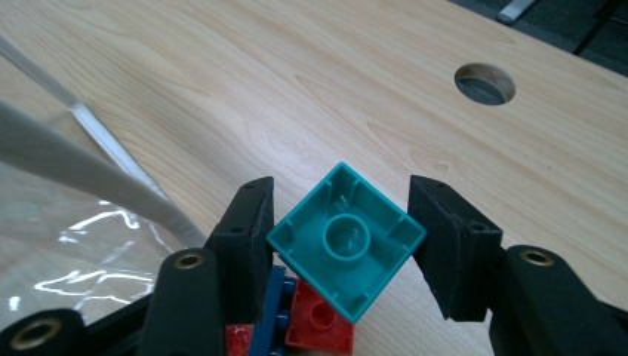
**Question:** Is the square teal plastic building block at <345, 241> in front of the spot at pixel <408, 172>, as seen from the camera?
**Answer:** Yes.

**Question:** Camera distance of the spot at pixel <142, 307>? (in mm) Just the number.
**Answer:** 65

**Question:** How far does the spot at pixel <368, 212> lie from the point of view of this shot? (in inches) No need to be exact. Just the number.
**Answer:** 4

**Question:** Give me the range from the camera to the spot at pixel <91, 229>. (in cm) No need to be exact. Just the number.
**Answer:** 20

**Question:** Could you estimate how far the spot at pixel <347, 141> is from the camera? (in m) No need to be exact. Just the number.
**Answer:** 0.23

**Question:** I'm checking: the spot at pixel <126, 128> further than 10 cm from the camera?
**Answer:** Yes.

